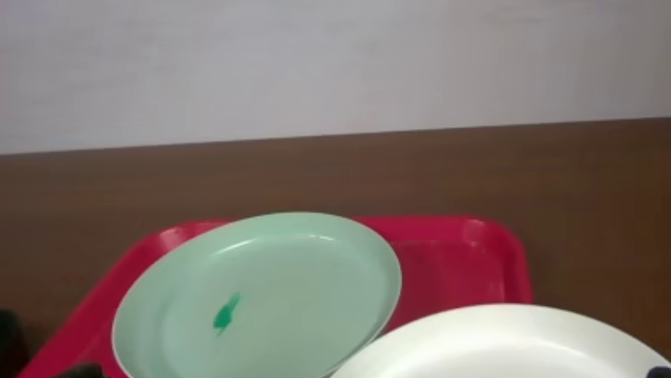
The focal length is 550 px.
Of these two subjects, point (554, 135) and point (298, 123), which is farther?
point (298, 123)

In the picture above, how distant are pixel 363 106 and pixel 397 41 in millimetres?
83

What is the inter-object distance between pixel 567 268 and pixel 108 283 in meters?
0.334

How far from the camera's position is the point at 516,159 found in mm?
531

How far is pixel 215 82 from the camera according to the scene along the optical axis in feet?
2.114

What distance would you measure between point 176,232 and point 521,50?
38.6 centimetres

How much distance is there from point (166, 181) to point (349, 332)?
1.064 feet

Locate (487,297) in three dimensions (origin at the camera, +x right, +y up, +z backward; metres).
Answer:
(0.102, -0.072, -0.362)

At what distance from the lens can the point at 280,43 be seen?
0.609 meters

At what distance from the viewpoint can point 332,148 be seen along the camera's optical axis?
61.0 centimetres

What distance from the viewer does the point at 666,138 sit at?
20.73 inches

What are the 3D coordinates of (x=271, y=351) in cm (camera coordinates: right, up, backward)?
(-3.9, -10.1, -34.7)

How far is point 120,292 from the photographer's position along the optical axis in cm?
42.2

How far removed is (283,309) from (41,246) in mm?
264

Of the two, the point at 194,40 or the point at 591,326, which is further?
the point at 194,40

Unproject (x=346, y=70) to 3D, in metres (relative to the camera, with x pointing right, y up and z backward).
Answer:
(0.013, 0.130, -0.610)

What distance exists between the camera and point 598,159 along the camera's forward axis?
1.666ft

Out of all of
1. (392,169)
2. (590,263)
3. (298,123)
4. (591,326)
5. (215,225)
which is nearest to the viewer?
(591,326)

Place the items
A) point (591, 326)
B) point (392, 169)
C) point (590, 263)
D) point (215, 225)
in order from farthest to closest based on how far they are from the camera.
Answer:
point (392, 169) > point (215, 225) > point (590, 263) > point (591, 326)

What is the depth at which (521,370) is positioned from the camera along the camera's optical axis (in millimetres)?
298

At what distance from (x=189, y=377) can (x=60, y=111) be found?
48.4 cm

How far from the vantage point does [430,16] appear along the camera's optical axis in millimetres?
566
